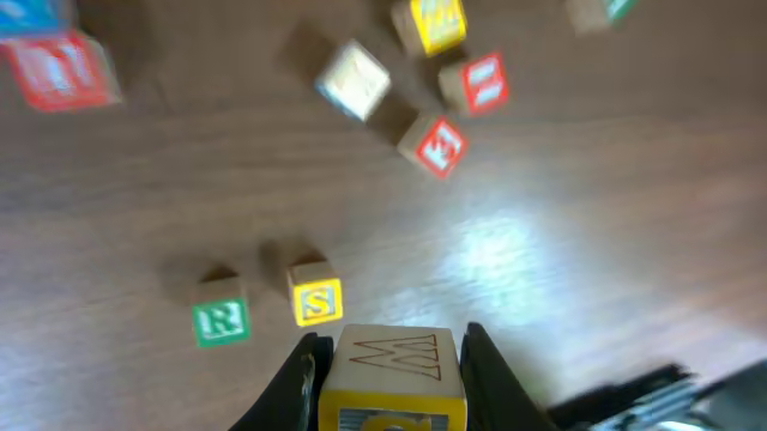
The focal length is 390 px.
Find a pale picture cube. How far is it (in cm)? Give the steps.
Position in the image: (355, 82)
Edge pixels: (332, 63), (380, 99)
Size in pixels = sqrt((380 - 332)^2 + (99 - 63)^2) = 60 px
Actual size: about 3.4 cm
Depth = focal length * actual size / size in pixels = 390 * 3.4 / 60 = 22.1 cm
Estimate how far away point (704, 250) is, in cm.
44.9
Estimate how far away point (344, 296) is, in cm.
29.7
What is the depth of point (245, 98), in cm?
23.4
